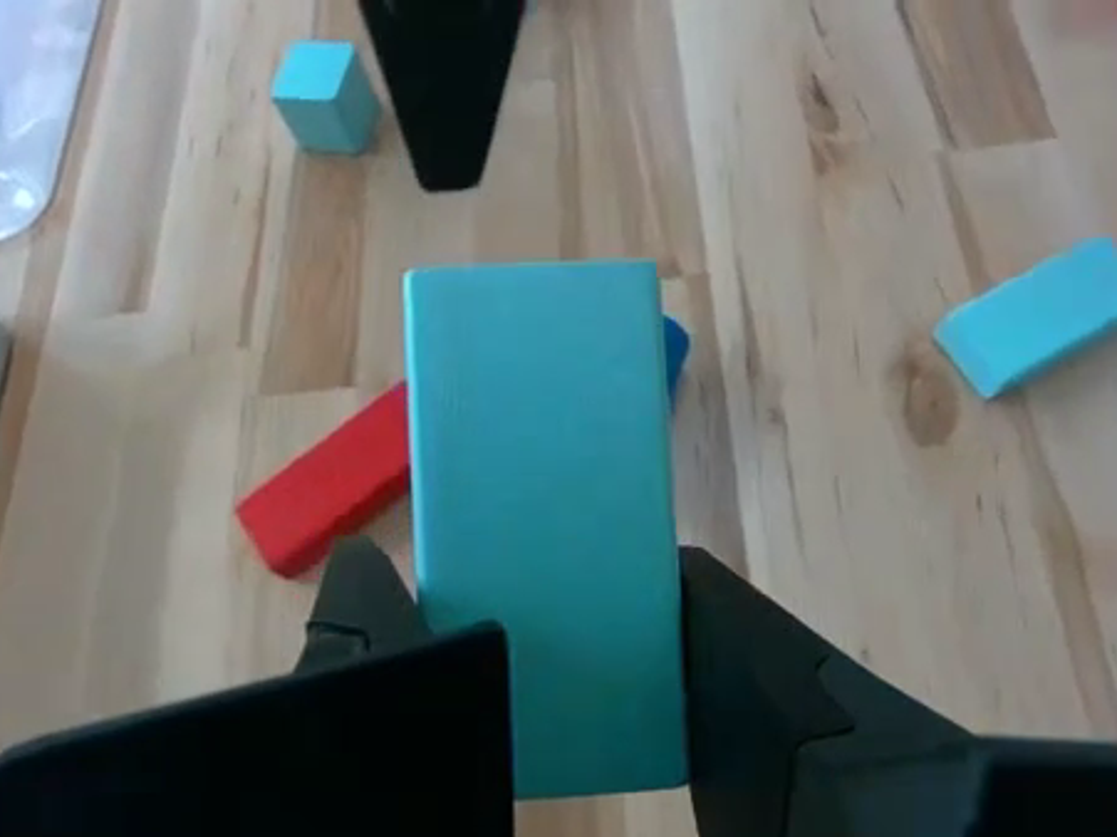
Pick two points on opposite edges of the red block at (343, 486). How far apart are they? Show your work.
True span ≈ 3.2 cm
Endpoints: (314, 447), (371, 522)
Span in pixels = √((371 − 314)² + (522 − 447)²) = 94 px
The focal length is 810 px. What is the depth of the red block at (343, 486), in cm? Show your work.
Depth = focal length × true span / span in pixels = 810 × 3.2 / 94 = 27.6 cm
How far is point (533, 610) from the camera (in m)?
0.09
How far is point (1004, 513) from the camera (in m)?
0.24
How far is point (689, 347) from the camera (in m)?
0.26
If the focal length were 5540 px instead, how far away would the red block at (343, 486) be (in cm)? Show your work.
Depth = focal length × true span / span in pixels = 5540 × 3.2 / 94 = 188.6 cm
